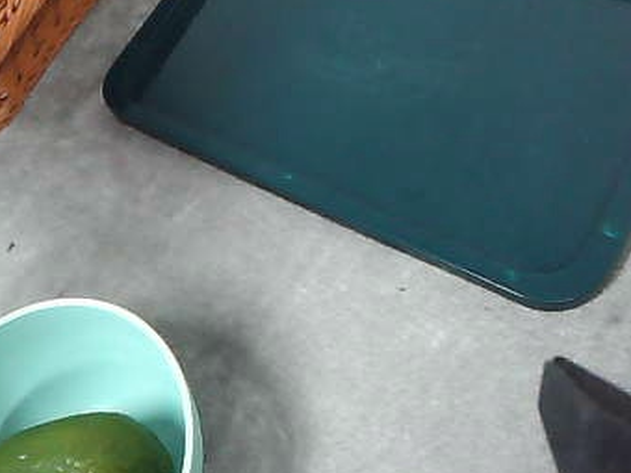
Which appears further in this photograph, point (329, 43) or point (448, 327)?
point (329, 43)

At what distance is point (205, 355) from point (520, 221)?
14.4 cm

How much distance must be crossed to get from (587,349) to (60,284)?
234mm

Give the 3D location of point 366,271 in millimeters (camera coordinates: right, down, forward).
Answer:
(22, 15, 362)

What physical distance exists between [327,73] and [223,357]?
148mm

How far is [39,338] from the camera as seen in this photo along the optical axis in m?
0.341

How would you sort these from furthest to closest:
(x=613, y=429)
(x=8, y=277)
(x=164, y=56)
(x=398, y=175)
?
(x=164, y=56), (x=8, y=277), (x=398, y=175), (x=613, y=429)

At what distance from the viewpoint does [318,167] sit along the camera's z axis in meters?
0.387

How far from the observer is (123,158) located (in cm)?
42.0

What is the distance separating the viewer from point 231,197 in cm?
39.5

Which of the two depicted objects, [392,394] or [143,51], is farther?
[143,51]

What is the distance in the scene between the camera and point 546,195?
0.356m

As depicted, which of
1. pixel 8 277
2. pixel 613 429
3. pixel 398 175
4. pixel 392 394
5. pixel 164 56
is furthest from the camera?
pixel 164 56

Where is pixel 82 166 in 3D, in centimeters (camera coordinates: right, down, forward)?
(-12.1, -3.6, 42.3)

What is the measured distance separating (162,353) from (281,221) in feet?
0.309

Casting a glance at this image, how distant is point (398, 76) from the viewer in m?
0.399

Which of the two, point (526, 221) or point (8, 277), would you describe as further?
point (8, 277)

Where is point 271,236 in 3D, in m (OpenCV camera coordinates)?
(-0.020, 0.000, 0.381)

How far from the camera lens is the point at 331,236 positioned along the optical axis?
37.4cm

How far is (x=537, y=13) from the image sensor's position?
0.396 m

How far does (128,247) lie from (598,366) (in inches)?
8.23

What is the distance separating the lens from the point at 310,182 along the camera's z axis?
0.383m

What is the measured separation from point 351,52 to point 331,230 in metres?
0.097
